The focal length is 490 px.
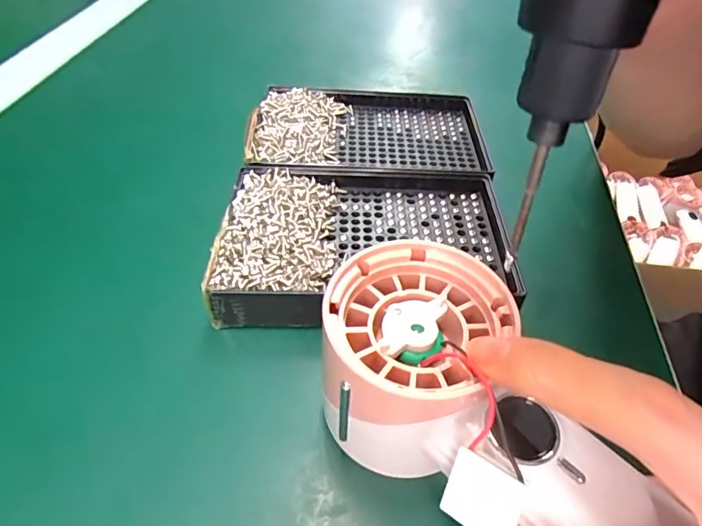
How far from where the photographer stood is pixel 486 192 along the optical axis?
0.263 meters

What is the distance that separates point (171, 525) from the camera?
0.730 metres

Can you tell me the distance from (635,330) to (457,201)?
4.54 inches

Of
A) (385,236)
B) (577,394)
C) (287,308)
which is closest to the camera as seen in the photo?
(577,394)

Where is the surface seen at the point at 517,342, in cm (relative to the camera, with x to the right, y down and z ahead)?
(4.7, 2.2, 13.4)

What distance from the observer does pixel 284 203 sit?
0.240 metres

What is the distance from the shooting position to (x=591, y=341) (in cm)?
25.9

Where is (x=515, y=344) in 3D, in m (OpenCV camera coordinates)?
(0.046, 0.023, 0.134)

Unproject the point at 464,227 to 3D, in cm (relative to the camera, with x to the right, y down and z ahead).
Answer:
(5.9, -1.9, 24.8)

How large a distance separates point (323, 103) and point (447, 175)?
0.103 metres

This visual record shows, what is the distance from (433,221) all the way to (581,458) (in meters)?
0.139

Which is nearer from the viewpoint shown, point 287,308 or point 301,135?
point 287,308

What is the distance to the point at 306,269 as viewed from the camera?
219 millimetres

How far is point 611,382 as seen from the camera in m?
0.113

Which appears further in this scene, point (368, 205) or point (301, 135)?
point (301, 135)

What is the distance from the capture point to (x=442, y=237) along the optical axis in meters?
0.242

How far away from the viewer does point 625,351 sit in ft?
0.807

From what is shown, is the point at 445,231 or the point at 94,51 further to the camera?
the point at 94,51

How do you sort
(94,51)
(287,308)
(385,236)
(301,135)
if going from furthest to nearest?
(94,51)
(301,135)
(385,236)
(287,308)

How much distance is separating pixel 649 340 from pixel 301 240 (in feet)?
0.602

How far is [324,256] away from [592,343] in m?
0.154

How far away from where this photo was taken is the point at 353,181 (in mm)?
266
